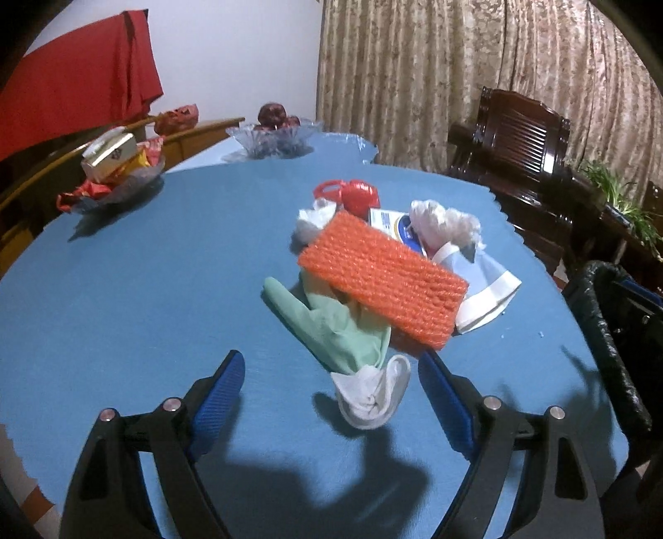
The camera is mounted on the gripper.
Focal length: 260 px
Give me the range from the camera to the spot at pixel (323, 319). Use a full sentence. The depth of the spot at pixel (323, 319) is 173 millimeters.
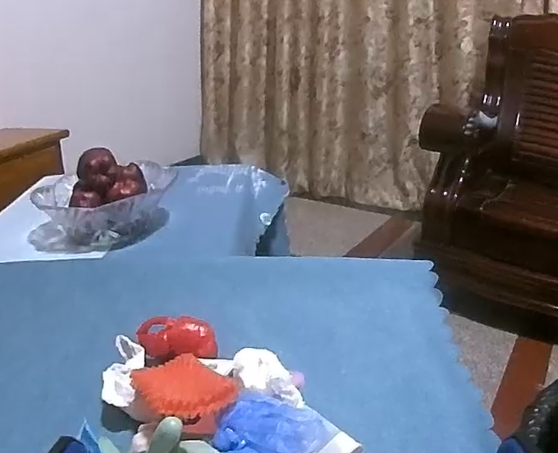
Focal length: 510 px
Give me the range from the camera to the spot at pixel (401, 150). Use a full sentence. The depth of the spot at pixel (401, 150) is 2298 millimeters.
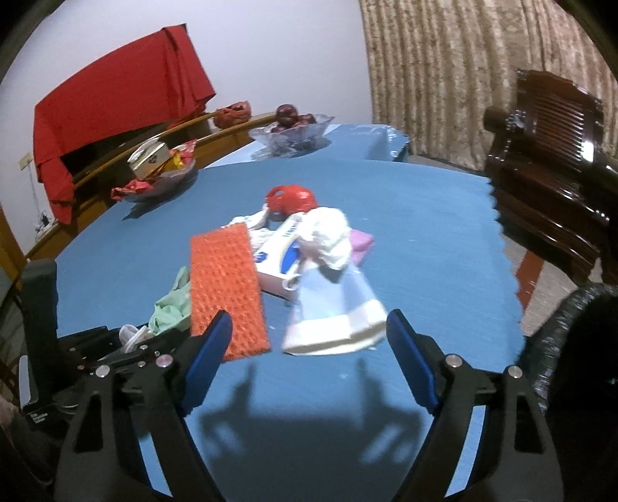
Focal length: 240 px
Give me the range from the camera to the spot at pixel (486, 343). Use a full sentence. The depth of the spot at pixel (486, 343) is 150 millimeters.
